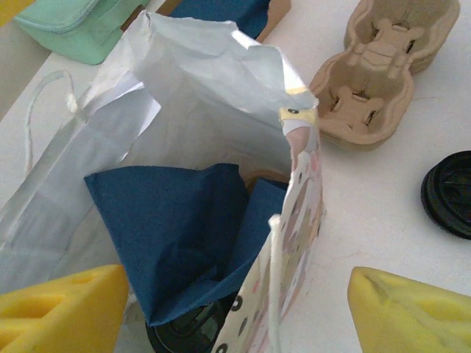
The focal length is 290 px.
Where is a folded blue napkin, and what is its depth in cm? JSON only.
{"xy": [173, 228], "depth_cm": 19.5}
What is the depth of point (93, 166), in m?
0.176
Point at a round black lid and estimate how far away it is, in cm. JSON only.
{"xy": [184, 337], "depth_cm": 22.7}
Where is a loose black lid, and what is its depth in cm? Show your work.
Position in the image: (449, 195)
Endpoints: (445, 157), (445, 229)
Size in the image = 229 − 157 = 72 px
Physical size ≈ 7.4 cm
Distance = focal length × physical size / size in the image = 290 × 7.4 / 72 = 29.8 cm
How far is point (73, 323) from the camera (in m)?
0.065
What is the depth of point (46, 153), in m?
0.151
